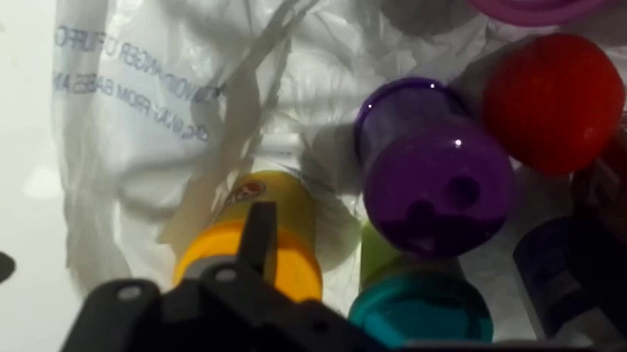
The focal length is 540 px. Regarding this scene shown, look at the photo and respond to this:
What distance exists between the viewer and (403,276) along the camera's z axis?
18.5 cm

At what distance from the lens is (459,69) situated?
19.2 centimetres

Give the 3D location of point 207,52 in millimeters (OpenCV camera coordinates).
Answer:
(-29, -34, 149)

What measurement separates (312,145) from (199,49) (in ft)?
0.24

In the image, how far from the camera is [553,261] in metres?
0.21

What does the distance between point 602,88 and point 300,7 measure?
0.315ft

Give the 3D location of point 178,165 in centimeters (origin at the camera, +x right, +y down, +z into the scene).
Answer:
(-4.0, -0.3, 16.1)

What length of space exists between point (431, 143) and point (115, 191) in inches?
3.85

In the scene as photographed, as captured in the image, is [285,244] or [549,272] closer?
[285,244]

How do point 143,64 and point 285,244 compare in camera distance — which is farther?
point 285,244

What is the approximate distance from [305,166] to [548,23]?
0.11 m

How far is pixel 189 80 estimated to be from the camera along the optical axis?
5.94 inches

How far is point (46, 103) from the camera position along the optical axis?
0.720ft

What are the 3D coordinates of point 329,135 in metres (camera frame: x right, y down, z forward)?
(0.006, -0.015, 0.207)

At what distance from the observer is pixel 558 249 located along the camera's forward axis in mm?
209

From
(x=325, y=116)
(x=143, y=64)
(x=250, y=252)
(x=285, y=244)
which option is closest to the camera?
(x=250, y=252)

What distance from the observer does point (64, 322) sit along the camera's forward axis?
11.14 inches

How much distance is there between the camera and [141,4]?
14.6cm

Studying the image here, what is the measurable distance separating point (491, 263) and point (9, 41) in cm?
21.4

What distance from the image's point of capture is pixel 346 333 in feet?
0.30

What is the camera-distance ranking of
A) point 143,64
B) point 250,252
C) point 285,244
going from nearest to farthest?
1. point 250,252
2. point 143,64
3. point 285,244

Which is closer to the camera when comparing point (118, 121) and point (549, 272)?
point (118, 121)

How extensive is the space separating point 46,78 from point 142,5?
90mm
